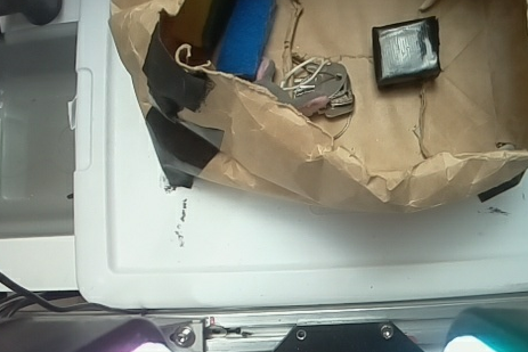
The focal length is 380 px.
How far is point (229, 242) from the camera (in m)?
0.282
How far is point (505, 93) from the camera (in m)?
0.279
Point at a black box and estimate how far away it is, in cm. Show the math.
Position in the image: (406, 52)
Endpoints: (374, 58), (438, 45)
Size in pixels = sqrt((438 - 374)^2 + (58 - 45)^2) = 65 px
Real size ≈ 4.7 cm
Depth = focal length * real size / size in pixels = 380 * 4.7 / 65 = 27.5 cm
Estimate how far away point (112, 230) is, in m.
0.284
